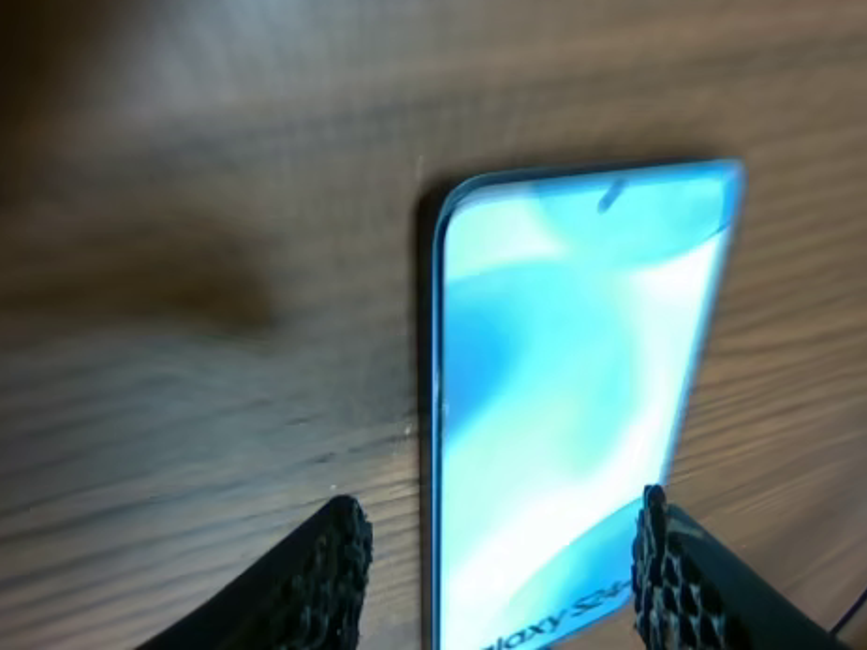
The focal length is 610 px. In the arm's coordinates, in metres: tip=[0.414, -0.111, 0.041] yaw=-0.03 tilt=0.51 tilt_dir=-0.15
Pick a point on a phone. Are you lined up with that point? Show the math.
Phone: pixel (577, 253)
Where the gripper would land: (405, 383)
Offset right in the image ≈ 0.036 m
Offset up in the image ≈ 0.025 m
Image right, in the arm's axes = (cos(yaw), sin(yaw)) = (cos(-0.03), sin(-0.03)) = (1.000, -0.030)
Image up, in the arm's axes = (-sin(yaw), cos(yaw)) = (0.030, 1.000)
Move = offset right × image right + offset up × image up = 0.036 × (1.000, -0.030) + 0.025 × (0.030, 1.000) = (0.037, 0.024) m
Target = tip + move = (0.414, -0.111) + (0.037, 0.024) = (0.451, -0.087) m
Length of the move = √(0.037² + 0.024²) = 0.044 m
Lined up (within 0.02 m)? 0.044 ≥ 0.02, so no
